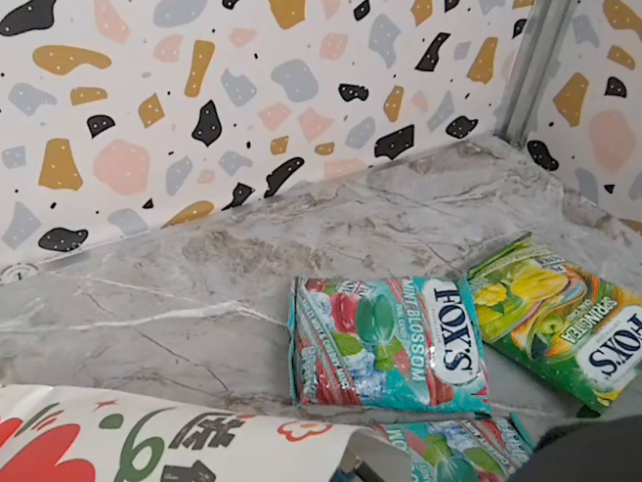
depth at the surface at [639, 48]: 77.0cm
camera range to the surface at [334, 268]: 63.2cm
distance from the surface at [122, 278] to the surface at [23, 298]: 9.0cm
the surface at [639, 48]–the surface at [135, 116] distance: 52.1cm
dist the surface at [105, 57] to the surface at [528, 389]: 43.0cm
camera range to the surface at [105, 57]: 55.1cm
